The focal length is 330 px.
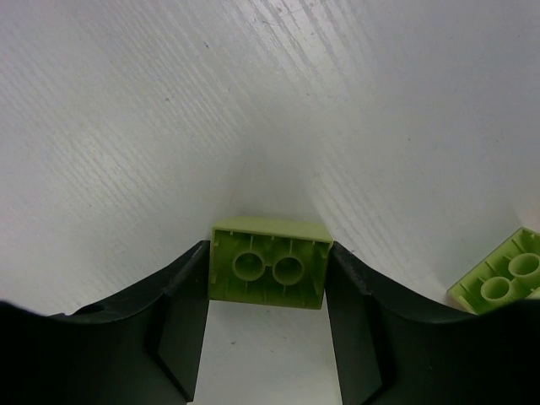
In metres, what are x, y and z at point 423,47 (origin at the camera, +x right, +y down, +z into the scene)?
(0.063, -0.061, 0.132)

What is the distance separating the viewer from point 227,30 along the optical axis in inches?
4.97

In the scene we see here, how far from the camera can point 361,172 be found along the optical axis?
0.144m

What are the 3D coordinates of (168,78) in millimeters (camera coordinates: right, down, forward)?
(-39, -48, 130)

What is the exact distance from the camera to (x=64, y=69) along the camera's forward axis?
0.127 metres

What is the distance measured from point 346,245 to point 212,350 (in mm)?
84

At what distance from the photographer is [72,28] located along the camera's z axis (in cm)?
12.3

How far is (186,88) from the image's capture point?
0.131 m

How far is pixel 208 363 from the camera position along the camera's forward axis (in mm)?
165

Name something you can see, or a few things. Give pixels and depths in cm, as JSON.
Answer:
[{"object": "white table", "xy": [126, 126], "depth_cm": 13.4}, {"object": "little yellow-green plastic lego brick", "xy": [268, 272], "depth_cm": 13.6}]

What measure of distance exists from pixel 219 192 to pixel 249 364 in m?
0.090

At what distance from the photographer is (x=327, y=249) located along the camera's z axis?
0.129m

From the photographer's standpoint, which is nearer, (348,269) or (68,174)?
(348,269)

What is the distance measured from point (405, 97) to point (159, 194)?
0.110 metres

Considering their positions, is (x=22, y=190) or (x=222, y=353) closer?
(x=22, y=190)

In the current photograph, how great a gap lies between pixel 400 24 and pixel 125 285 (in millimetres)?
161

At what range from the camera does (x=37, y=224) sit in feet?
0.466
